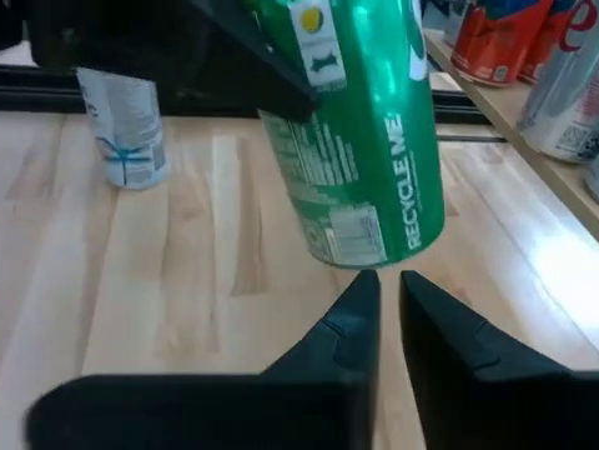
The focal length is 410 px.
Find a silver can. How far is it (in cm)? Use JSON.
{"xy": [119, 95], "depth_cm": 32.8}
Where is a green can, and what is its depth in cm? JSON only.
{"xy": [357, 156], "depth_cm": 13.7}
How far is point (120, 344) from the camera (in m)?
0.282
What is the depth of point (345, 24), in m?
0.116
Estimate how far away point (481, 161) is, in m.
0.555
